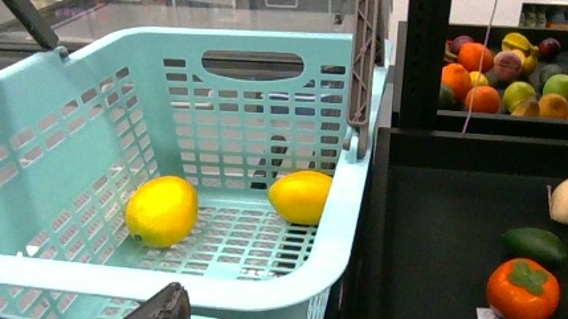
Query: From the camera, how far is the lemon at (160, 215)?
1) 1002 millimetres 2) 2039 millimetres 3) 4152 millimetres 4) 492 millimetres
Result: 4) 492 millimetres
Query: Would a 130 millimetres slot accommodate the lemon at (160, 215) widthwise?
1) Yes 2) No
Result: 1) Yes
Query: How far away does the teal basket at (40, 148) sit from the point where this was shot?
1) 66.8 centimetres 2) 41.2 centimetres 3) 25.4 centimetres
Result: 2) 41.2 centimetres
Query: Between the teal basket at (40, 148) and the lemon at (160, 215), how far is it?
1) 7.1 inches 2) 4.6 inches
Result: 2) 4.6 inches
